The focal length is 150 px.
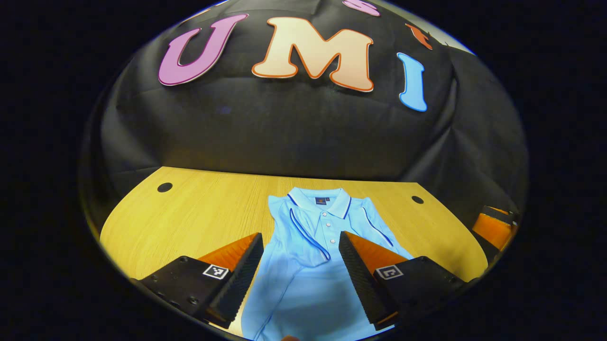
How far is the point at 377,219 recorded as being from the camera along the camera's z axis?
28.2 cm

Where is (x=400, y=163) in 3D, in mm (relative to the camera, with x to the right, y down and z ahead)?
(370, -42, 488)

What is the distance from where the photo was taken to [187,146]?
0.35 meters

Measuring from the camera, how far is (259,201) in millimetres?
326

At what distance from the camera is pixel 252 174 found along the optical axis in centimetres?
43.5

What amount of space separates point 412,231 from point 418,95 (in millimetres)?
504

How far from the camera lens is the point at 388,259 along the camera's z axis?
8.2 centimetres

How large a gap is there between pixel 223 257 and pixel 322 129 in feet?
1.27

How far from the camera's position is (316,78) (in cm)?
31.1

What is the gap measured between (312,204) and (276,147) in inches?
7.90

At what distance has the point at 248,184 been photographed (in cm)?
38.3

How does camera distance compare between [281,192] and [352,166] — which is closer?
[281,192]

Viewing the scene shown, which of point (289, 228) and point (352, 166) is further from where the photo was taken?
point (352, 166)

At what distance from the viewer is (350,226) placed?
0.27m

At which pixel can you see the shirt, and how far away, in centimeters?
(308, 284), 15.4 centimeters

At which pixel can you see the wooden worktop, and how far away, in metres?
[199, 222], 0.228 metres

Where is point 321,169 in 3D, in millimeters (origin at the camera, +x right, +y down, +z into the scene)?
(56, -12, 463)

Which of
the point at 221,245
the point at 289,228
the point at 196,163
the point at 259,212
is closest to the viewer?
the point at 221,245

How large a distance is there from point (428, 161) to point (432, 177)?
0.14 meters

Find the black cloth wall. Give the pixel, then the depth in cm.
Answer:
(284, 137), 39.1 cm
